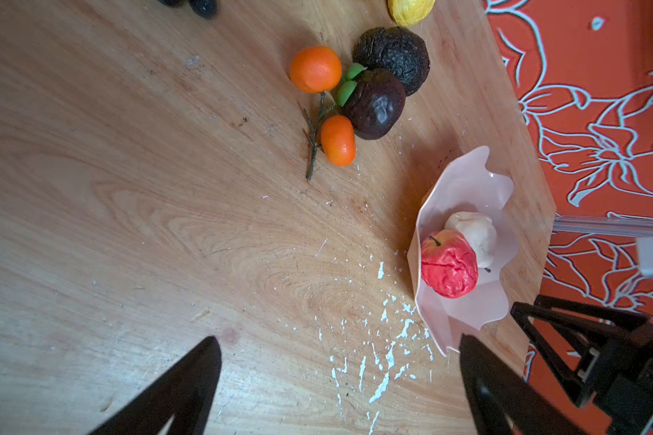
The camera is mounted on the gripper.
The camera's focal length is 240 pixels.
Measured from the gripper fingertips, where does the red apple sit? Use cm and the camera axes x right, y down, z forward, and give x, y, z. (12.9, 0.1, 19.5)
